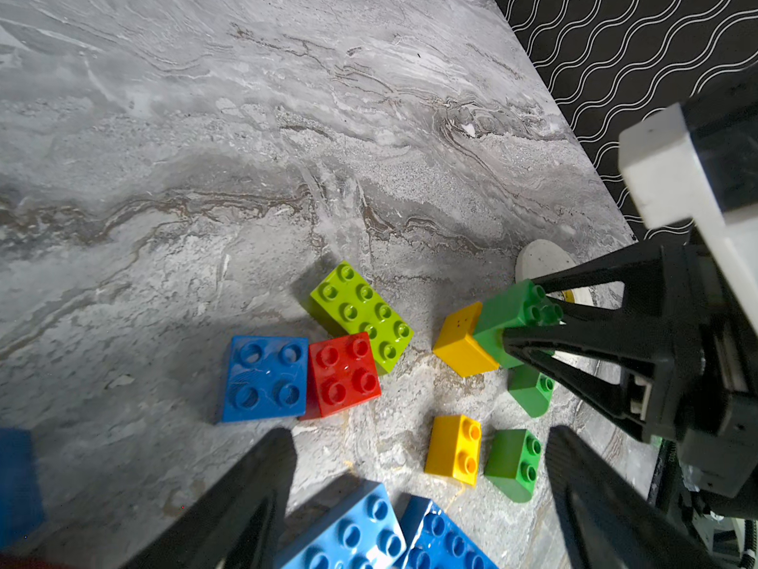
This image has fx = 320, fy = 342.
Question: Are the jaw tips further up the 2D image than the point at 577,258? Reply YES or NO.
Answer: NO.

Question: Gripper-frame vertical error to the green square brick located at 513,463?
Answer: It's 4.6 in down in the gripper's frame.

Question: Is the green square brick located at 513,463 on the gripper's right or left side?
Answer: Right, no doubt.

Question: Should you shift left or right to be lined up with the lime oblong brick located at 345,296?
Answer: Left, judging by the image.

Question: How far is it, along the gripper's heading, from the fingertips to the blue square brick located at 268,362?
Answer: Estimated 1.7 in.

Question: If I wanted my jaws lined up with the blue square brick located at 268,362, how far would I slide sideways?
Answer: It's 2.6 in to the left.

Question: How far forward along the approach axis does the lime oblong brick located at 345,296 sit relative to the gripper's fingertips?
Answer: Still 4.1 in.

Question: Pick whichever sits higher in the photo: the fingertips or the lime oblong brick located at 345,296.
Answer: In the photo, the lime oblong brick located at 345,296 appears higher than the fingertips.

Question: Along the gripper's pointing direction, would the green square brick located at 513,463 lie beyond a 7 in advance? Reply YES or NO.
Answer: NO.

